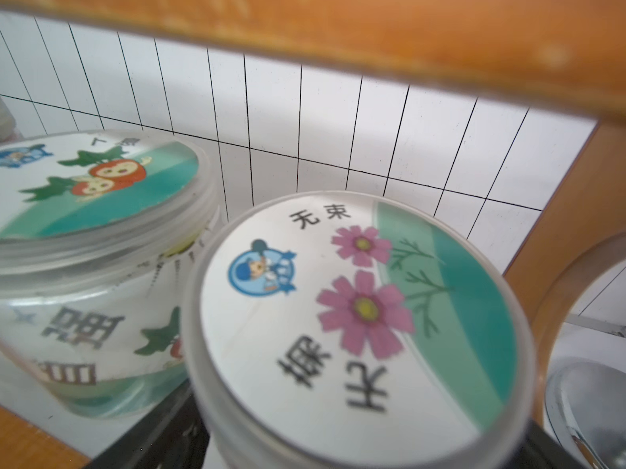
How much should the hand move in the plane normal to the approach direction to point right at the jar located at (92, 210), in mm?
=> 71 millimeters left and 59 millimeters up
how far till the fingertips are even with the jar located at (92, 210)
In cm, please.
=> 0.8 centimeters
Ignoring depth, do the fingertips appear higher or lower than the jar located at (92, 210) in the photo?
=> lower
